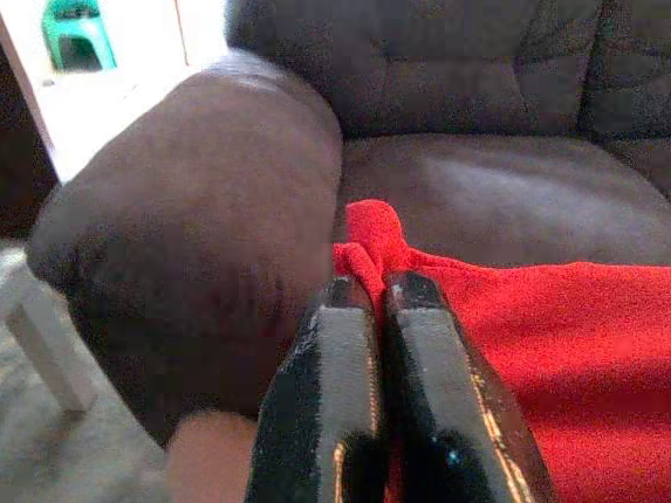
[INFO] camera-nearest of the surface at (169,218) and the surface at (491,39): The surface at (169,218)
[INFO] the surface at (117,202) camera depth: 41.4 cm
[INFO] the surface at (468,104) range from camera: 83.6 cm
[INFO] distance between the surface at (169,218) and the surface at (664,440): 38.5 cm
